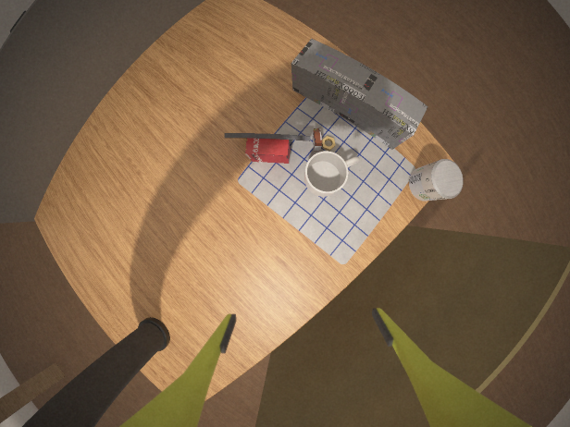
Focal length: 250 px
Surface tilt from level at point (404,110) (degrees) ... 0
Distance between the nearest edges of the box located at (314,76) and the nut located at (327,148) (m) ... 0.056
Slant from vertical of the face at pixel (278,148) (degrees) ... 90
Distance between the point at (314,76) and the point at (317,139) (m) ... 0.119
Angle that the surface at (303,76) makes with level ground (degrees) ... 90
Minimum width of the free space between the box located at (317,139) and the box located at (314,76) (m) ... 0.067
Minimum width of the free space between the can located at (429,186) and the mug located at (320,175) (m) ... 0.125
